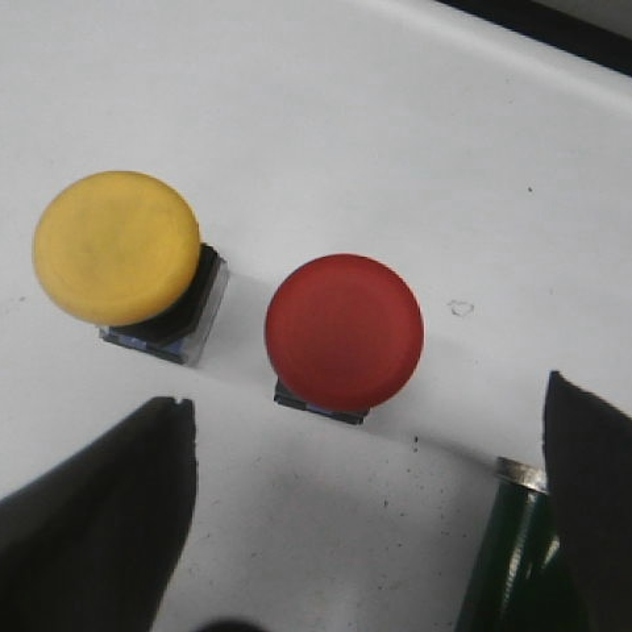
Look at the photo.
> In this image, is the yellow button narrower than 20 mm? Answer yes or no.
No
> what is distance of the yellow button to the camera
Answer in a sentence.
The range from the camera to the yellow button is 155 mm.
